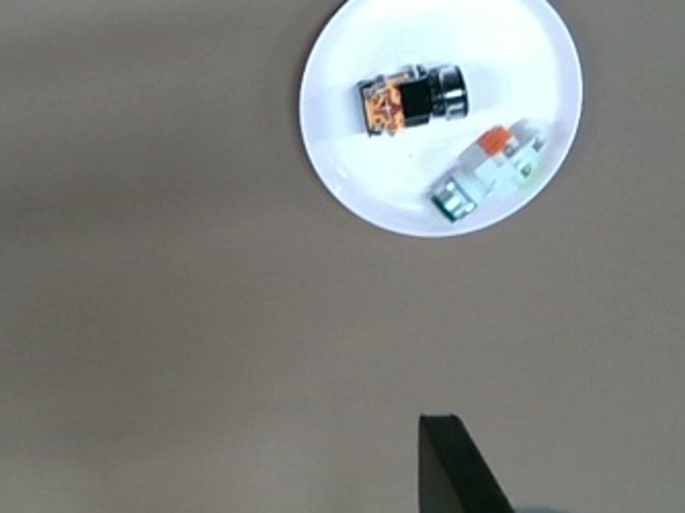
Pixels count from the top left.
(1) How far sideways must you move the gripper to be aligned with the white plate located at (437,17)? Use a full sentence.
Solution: The lateral move that lines the hand up with the white plate located at (437,17) is 0.146 meters to the right.
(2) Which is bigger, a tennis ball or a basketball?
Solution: A basketball
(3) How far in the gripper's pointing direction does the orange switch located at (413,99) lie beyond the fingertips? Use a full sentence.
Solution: In the pointing direction, the distance still to close between the jaws and the orange switch located at (413,99) is 0.353 meters.
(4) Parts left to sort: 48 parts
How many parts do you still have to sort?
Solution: I still have 48 parts to sort.
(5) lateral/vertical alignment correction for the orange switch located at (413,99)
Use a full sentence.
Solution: To center the orange switch located at (413,99) on the tool axis, the gripper moves 0.128 meters to the right and 0.047 meters up.
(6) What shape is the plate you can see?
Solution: Round
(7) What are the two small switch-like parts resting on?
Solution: A white plate
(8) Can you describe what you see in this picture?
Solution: A white plate holding two small switch-like parts sits on a plain brownish-grey surface, with a dark gripper finger showing at the bottom edge.
